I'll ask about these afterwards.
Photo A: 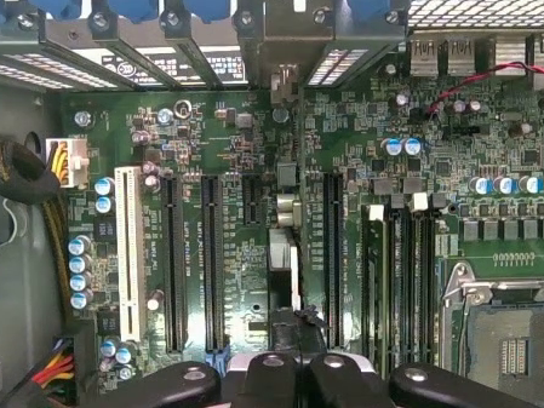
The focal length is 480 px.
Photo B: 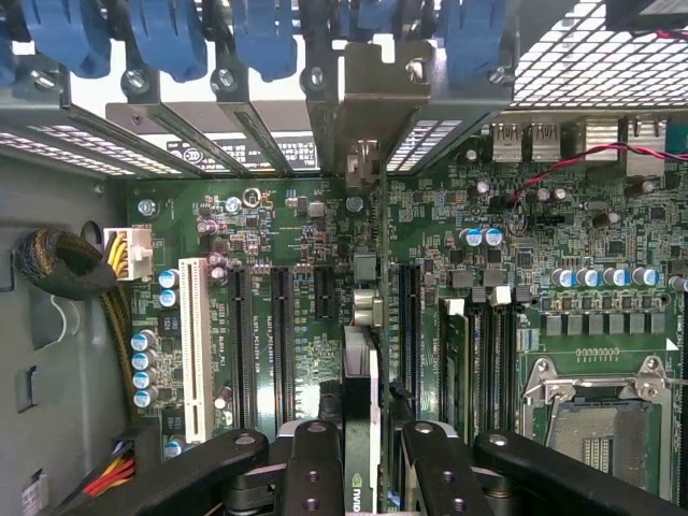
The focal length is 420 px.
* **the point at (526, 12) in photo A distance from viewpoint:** 18.1 centimetres
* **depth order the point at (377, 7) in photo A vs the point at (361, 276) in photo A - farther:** the point at (361, 276) in photo A
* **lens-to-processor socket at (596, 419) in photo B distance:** 21.1 centimetres
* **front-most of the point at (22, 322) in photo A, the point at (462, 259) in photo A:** the point at (22, 322) in photo A
